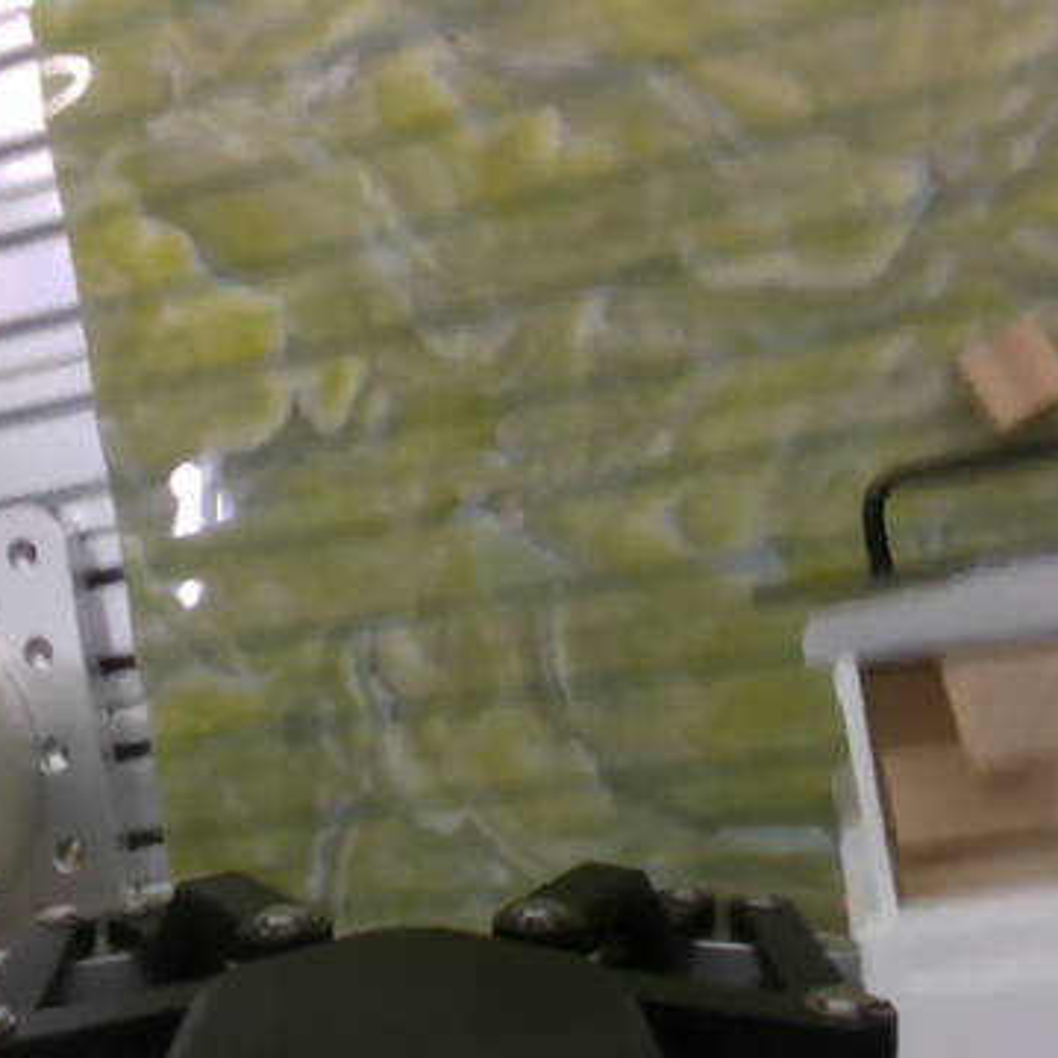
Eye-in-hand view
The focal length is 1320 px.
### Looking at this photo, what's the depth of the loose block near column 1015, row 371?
18.7 inches

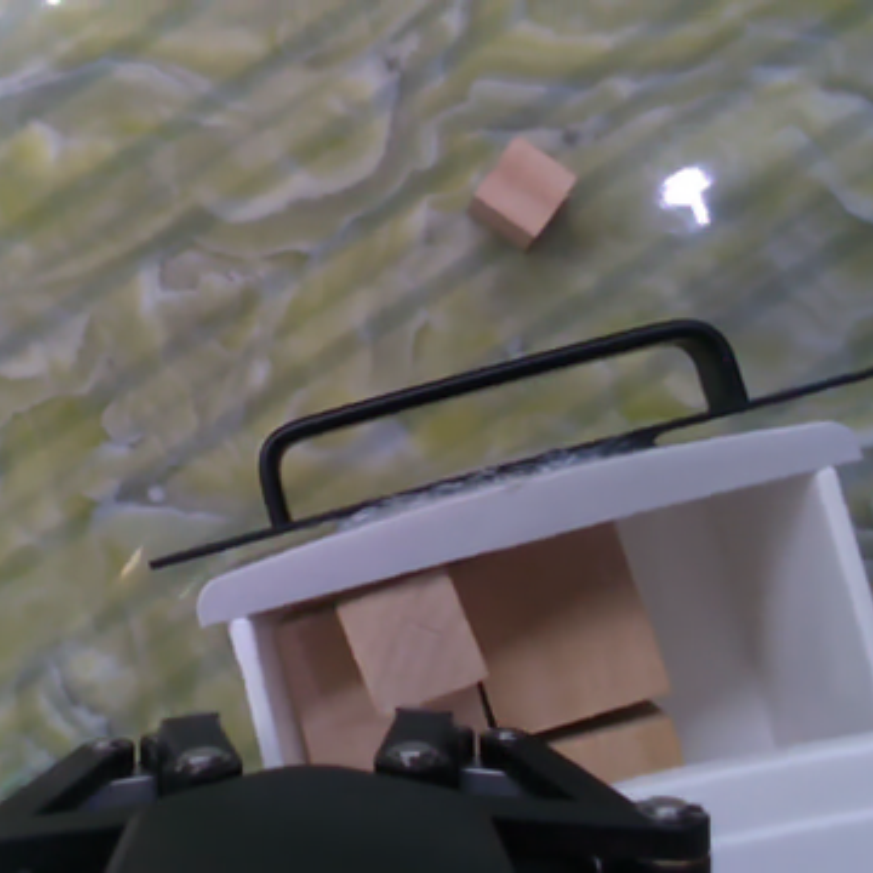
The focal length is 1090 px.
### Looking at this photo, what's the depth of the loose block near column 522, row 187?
17.2 inches

